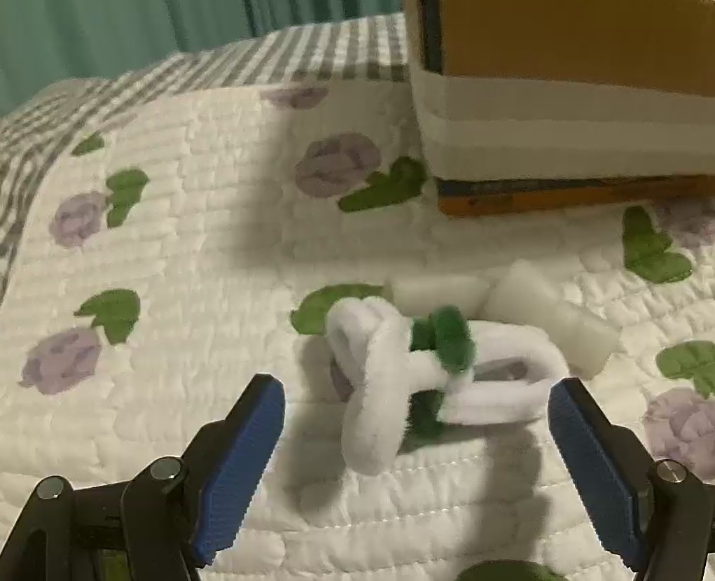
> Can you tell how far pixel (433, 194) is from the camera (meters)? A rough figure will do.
Its depth is about 0.21 meters.
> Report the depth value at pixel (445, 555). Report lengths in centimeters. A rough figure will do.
The depth is 10 centimeters.
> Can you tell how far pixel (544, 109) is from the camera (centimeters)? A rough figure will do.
About 14 centimeters.
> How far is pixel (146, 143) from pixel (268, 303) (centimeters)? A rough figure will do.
Around 16 centimeters, point to point.
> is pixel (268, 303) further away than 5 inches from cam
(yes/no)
yes
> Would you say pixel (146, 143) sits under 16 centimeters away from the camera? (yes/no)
no
